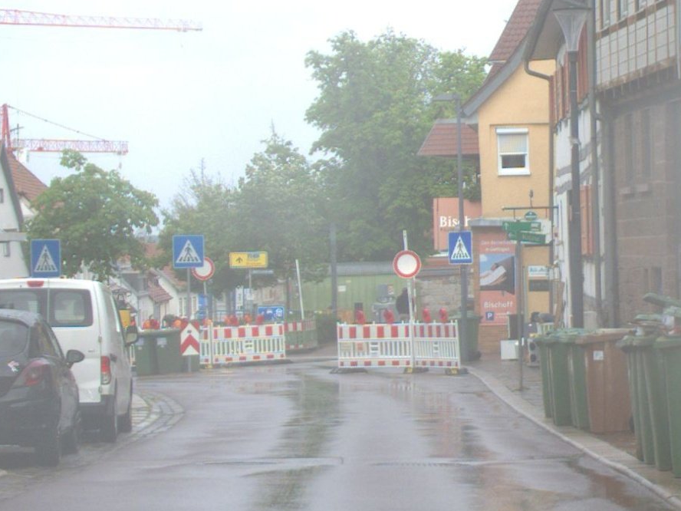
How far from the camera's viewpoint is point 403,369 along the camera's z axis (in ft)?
184

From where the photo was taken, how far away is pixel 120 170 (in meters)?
65.5

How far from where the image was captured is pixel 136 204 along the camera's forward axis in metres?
64.6

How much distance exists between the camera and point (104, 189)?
64.7 meters

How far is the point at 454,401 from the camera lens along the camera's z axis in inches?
2163

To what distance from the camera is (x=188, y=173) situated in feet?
202
